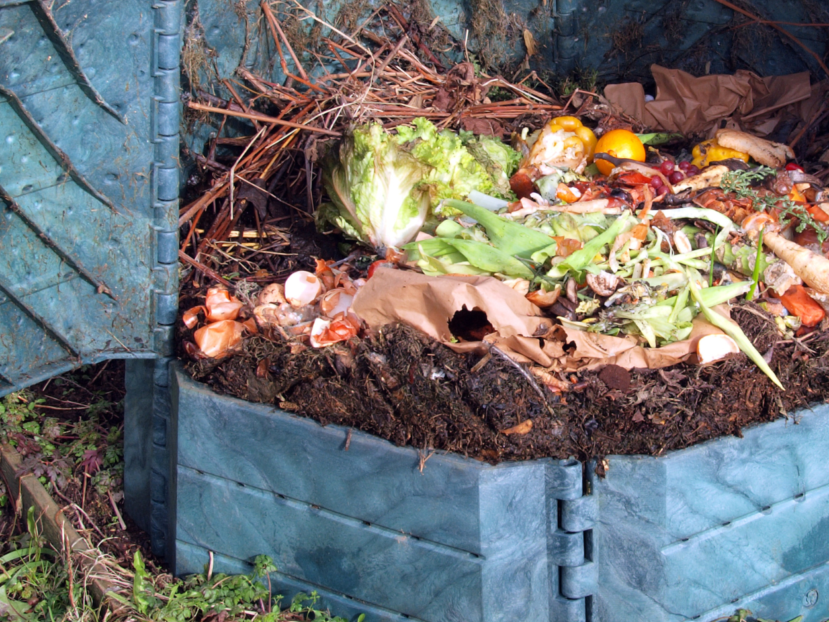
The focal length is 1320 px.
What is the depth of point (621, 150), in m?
4.36
